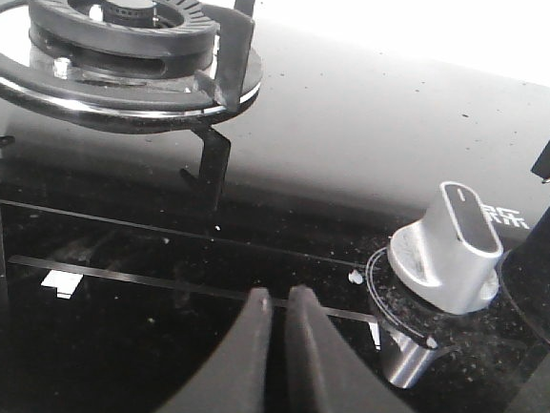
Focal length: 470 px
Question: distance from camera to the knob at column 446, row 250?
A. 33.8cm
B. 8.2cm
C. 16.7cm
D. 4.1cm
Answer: C. 16.7cm

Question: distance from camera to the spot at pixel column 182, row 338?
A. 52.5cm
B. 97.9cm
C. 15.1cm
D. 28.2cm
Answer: C. 15.1cm

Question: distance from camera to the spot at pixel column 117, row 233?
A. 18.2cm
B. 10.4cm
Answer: A. 18.2cm

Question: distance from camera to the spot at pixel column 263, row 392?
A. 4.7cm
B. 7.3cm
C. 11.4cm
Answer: B. 7.3cm

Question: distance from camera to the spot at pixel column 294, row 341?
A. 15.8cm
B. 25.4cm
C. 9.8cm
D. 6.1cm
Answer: C. 9.8cm

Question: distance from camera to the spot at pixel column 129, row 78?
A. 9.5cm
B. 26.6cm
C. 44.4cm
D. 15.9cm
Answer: B. 26.6cm

